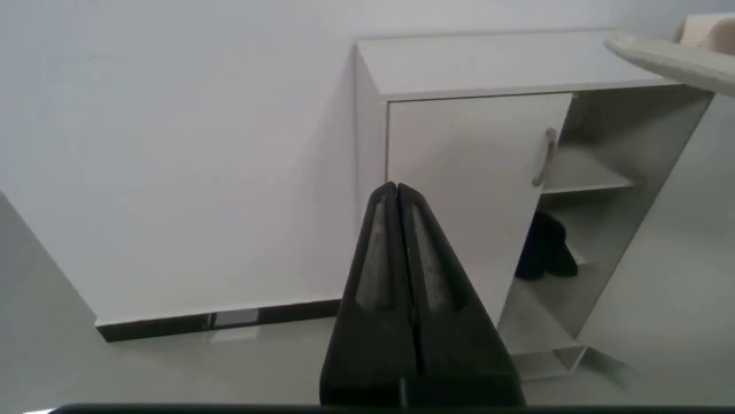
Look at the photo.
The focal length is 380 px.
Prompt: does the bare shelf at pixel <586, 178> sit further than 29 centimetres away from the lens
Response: Yes.

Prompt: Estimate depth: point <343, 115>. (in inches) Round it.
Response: ~29 inches.

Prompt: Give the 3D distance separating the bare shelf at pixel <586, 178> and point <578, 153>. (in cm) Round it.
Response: ~8 centimetres.

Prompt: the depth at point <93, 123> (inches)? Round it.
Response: ~27 inches.

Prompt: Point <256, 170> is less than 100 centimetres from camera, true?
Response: Yes.

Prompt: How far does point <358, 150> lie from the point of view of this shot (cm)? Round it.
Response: ~75 centimetres.

